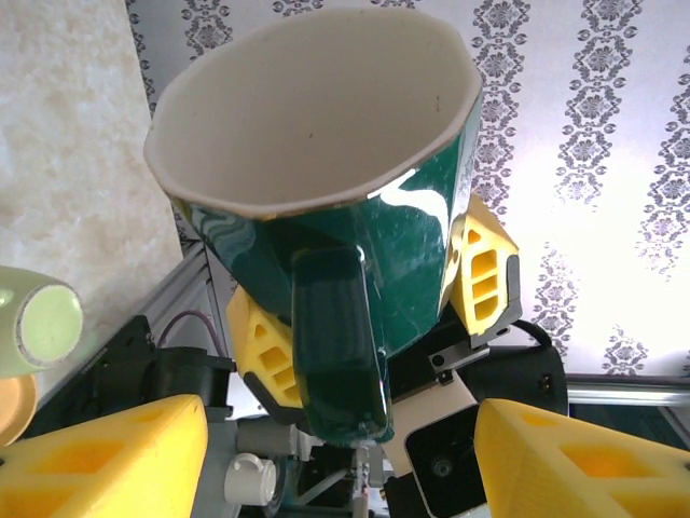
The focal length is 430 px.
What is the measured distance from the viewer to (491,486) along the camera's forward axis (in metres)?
0.086

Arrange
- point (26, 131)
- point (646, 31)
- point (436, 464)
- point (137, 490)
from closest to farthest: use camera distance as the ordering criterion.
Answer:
point (137, 490), point (436, 464), point (26, 131), point (646, 31)

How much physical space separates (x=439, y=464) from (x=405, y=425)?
0.074ft

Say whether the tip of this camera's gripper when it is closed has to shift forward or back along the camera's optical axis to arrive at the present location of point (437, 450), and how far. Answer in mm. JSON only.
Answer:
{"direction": "forward", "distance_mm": 85}

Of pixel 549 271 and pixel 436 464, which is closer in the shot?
pixel 436 464

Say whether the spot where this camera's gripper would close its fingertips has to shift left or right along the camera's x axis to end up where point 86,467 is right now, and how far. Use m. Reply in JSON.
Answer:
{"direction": "left", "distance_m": 0.044}

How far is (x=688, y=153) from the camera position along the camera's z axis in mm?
593

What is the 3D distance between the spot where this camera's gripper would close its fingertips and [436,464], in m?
0.103

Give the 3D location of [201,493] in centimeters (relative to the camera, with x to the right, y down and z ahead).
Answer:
(-23.9, 40.4, 73.5)

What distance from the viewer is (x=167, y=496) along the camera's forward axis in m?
0.075

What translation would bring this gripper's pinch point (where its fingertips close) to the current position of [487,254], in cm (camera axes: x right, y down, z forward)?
(5.9, -3.8, 7.5)

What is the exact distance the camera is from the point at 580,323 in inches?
28.73

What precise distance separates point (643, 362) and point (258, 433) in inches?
29.21

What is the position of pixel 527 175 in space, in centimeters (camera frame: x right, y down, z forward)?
(28.4, -13.1, 63.2)

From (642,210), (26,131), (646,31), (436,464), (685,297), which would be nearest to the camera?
(436,464)

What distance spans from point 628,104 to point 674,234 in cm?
22.2

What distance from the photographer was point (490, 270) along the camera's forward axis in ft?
0.552

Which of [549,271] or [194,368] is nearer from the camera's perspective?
[194,368]

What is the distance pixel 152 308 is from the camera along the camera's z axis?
0.580 m

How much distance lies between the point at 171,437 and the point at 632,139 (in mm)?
714

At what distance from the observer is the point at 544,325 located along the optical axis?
0.739 meters

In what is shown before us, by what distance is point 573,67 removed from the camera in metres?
0.564

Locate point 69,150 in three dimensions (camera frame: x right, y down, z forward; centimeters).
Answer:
(-27.7, -11.5, 43.3)

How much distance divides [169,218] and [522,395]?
543 millimetres

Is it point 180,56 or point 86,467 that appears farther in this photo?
point 180,56

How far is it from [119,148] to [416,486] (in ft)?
1.666

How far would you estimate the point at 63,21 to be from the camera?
1.393 ft
